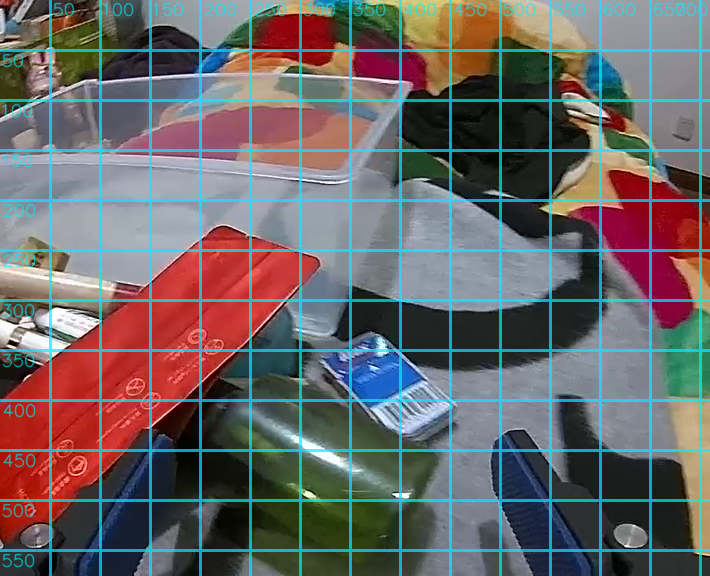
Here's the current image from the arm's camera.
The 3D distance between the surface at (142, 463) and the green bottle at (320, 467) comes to 0.04 meters.
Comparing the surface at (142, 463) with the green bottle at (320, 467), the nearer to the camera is the surface at (142, 463).
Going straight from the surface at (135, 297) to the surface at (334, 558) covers 0.10 meters.
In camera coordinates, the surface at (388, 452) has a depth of 0.11 meters.
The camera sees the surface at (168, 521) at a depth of 0.12 meters.
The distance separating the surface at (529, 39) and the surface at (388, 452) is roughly 0.87 meters.
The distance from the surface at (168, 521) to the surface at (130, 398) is 0.04 meters.
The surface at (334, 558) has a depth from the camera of 0.12 meters.
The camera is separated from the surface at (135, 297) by 0.14 meters.
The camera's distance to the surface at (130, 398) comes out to 0.11 meters.
